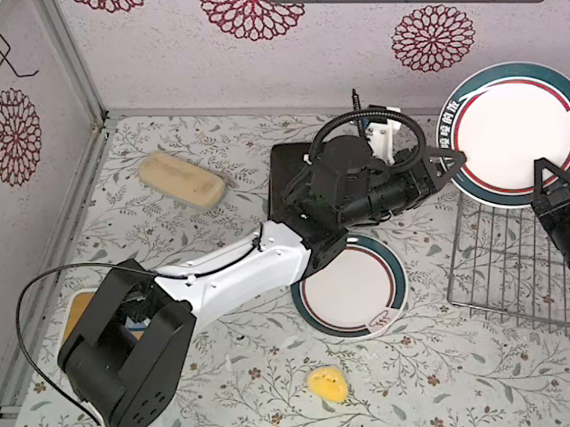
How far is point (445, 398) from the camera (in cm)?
85.8
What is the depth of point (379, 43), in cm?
115.1
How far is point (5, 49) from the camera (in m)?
0.866
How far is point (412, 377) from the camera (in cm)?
87.6
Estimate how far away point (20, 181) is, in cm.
99.1
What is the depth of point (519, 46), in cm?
116.5
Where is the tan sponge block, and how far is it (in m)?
(168, 174), 1.076 m
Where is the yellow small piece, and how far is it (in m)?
(328, 383), 0.841 m
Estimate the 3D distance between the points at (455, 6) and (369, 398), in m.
0.734
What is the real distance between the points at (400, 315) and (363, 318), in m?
0.063
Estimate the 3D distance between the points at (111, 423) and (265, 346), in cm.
45.1
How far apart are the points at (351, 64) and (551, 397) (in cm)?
72.6
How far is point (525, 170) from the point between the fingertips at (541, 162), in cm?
2.6
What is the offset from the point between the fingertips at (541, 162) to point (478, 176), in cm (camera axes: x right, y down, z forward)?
-8.0, 1.9, 1.4
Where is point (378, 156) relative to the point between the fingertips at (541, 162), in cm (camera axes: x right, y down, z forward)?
-21.5, -0.7, 1.0
